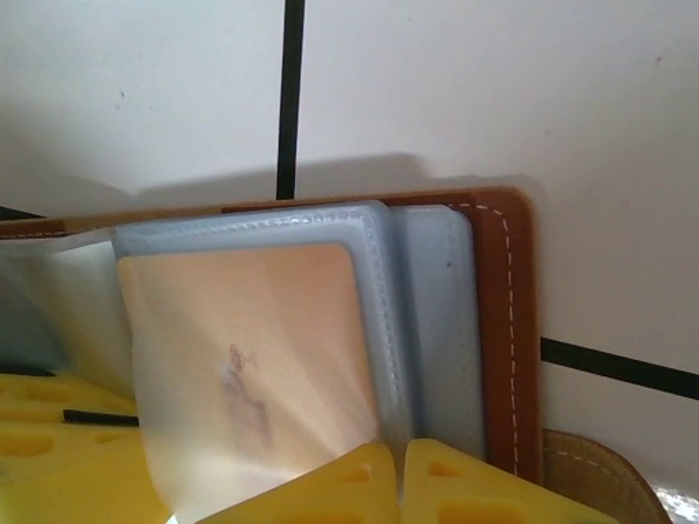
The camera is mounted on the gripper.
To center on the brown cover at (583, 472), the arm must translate right.
